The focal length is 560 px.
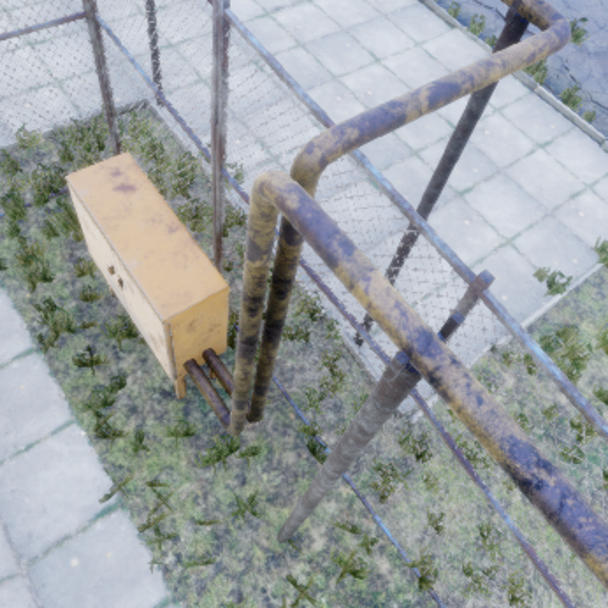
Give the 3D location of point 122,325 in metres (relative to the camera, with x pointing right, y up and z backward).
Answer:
(-2.04, -0.22, -6.32)

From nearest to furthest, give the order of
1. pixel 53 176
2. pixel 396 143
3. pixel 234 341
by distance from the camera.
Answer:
pixel 234 341 < pixel 53 176 < pixel 396 143

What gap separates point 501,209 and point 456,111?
2121mm

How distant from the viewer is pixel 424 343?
1846 mm

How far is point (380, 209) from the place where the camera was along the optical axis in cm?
804

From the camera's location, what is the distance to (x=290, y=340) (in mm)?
6849

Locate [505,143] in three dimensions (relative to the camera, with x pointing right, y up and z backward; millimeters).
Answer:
(3311, 2682, -9089)

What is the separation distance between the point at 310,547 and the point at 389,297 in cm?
459

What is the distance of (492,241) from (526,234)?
1.90 feet

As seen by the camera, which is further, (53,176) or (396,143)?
(396,143)

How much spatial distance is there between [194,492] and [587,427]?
4494 millimetres

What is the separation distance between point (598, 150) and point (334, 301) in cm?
733

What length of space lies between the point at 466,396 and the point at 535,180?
314 inches

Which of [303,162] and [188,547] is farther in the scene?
[188,547]

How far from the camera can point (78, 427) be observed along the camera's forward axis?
237 inches

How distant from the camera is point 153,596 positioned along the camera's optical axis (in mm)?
5421

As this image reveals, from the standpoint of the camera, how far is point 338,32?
9.96m

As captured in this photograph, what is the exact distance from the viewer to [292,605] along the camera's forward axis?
551cm

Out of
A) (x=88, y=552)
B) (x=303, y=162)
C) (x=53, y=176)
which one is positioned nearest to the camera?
(x=303, y=162)

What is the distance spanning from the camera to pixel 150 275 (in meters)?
4.67

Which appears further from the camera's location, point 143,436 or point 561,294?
point 561,294

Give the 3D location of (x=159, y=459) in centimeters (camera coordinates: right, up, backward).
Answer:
(-151, -159, -600)

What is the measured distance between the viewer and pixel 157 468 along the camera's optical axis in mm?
5952
